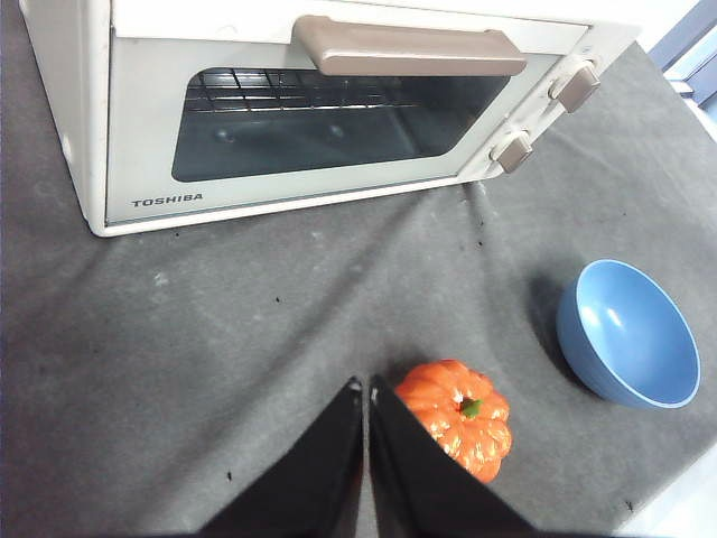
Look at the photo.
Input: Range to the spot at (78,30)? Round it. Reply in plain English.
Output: Its depth is about 21 cm.
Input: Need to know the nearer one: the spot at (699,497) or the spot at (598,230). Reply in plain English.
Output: The spot at (699,497).
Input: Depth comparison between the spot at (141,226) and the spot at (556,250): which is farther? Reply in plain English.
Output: The spot at (556,250) is the farther one.
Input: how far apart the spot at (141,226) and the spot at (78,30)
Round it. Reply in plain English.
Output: About 14 cm, straight-line.
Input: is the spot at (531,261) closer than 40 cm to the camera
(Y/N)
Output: N
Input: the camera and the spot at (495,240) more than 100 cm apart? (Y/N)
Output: N
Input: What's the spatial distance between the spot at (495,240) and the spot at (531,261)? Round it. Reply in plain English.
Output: approx 4 cm
